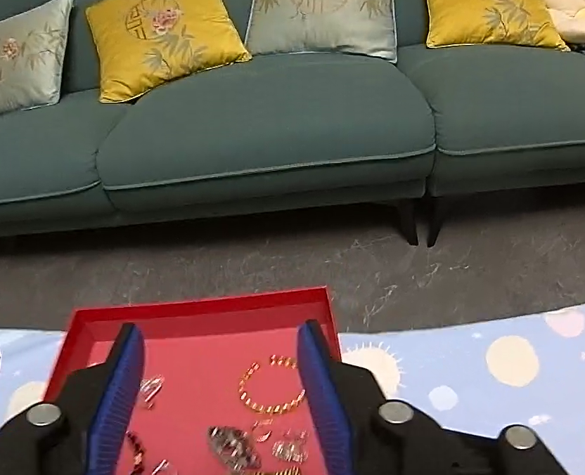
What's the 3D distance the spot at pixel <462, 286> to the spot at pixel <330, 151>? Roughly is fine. Just about 43 centimeters.
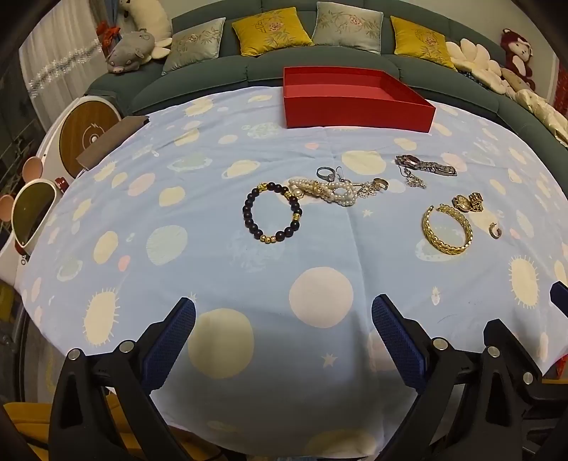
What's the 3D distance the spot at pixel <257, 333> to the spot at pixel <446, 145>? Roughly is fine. Just about 37 centimeters.
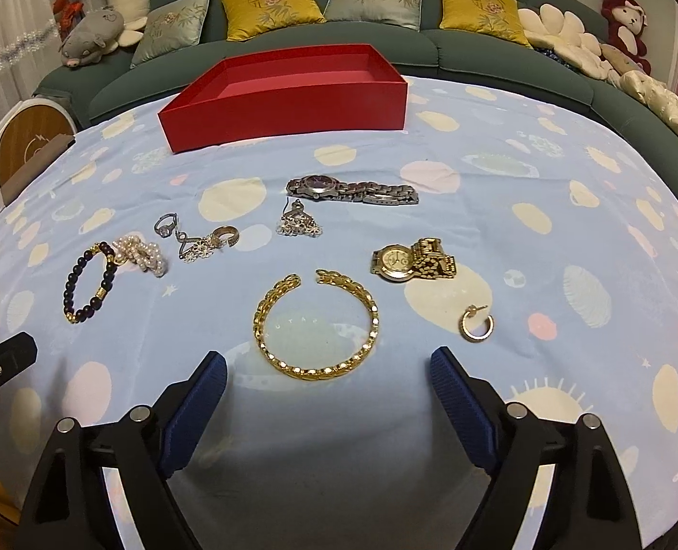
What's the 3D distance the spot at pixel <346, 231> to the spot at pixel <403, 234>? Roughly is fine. Just about 3 centimeters.
